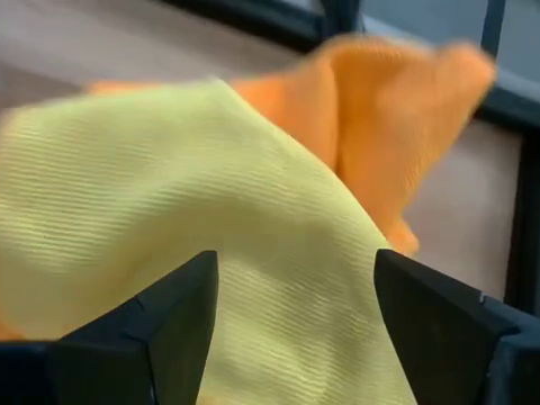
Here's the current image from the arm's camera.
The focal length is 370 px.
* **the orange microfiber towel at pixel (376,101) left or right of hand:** Right.
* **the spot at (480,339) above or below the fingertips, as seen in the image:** Below.
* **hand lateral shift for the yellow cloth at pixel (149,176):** 2.2 inches to the left.
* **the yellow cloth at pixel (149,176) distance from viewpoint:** 5.5 inches.
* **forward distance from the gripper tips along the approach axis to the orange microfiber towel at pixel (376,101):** 2.6 inches.
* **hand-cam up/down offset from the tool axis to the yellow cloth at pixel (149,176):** 0.7 inches up.
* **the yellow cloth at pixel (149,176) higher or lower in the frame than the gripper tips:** Higher.
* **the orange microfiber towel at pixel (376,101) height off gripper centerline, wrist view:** 1.6 inches up.
